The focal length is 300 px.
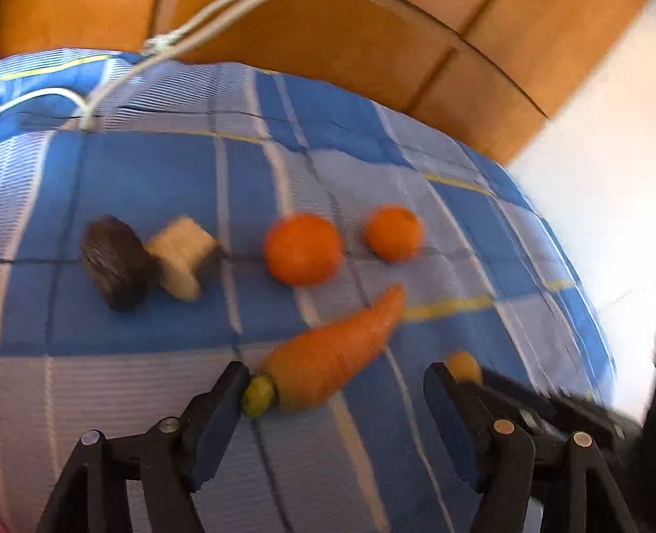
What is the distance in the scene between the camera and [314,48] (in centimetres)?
29.2

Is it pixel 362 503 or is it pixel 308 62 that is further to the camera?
pixel 308 62

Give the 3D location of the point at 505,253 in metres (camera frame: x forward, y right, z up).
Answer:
(0.294, 0.203, 0.018)

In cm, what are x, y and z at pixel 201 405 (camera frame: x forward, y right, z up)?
(7.9, -4.0, -4.2)

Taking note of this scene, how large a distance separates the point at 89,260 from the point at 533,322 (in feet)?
1.12

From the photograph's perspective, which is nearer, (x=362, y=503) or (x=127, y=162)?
(x=362, y=503)

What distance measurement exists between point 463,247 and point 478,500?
0.21 metres

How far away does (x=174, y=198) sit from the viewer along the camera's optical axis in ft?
0.48

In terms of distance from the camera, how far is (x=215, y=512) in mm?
77

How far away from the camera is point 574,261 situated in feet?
1.52

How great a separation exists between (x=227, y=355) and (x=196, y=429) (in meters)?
0.06

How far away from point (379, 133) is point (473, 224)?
144 millimetres

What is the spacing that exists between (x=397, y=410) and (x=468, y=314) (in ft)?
0.34

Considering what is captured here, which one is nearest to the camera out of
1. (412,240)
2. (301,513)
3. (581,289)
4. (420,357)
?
(301,513)

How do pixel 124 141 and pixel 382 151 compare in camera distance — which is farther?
pixel 382 151

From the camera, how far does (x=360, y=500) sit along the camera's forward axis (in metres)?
0.10

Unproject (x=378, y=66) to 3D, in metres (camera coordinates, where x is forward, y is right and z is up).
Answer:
(0.335, 0.066, 0.277)

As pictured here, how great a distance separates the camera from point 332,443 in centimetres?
11.4

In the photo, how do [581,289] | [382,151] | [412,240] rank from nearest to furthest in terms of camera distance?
[412,240], [382,151], [581,289]

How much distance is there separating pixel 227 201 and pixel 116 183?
71mm

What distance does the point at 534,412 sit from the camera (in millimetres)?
106

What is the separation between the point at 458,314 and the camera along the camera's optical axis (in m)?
0.20

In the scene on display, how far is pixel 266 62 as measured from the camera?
0.29 meters
